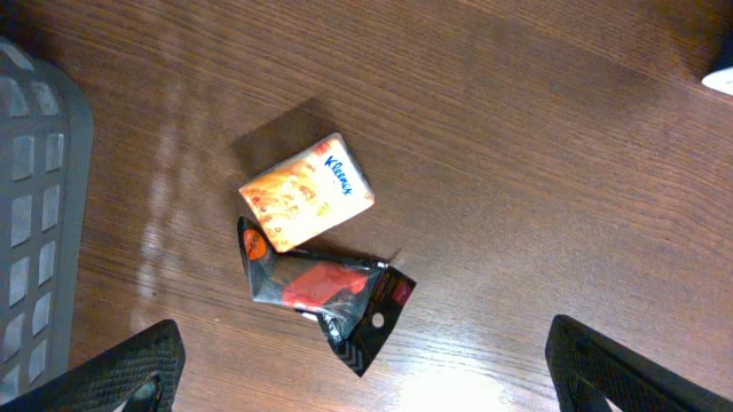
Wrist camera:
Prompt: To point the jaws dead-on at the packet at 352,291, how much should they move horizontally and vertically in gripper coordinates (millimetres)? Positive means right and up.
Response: -11, -102

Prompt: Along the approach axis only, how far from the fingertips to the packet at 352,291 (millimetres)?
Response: 145

